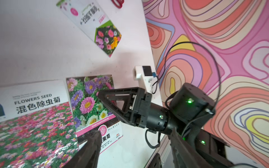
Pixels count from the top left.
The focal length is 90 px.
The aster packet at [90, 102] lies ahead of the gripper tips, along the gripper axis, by 11.7 centimeters.
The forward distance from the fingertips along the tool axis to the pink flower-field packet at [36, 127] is 4.3 centimeters.
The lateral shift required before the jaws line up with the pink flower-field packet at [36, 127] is 16.0 centimeters left.
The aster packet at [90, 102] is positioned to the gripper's left.
